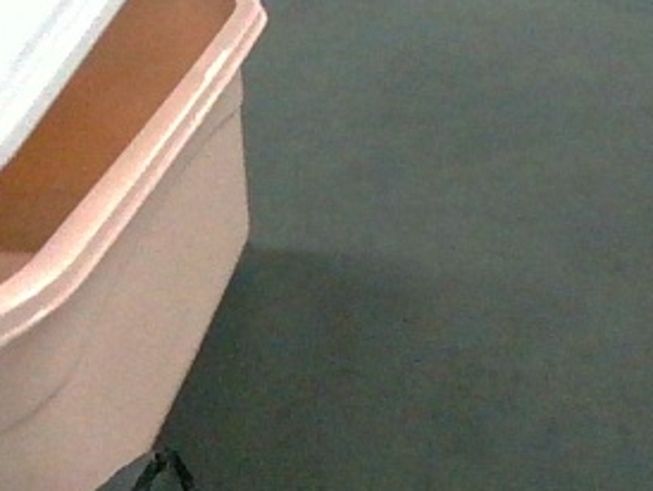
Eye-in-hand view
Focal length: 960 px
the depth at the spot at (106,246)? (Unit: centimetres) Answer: 30.8 cm.
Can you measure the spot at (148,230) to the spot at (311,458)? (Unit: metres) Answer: 0.122 m.
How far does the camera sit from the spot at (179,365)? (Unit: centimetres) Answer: 45.5 cm.
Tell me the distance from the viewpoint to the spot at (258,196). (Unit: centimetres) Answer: 64.6 cm.
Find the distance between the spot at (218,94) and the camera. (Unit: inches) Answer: 16.5 in.
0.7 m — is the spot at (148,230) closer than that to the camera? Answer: Yes.
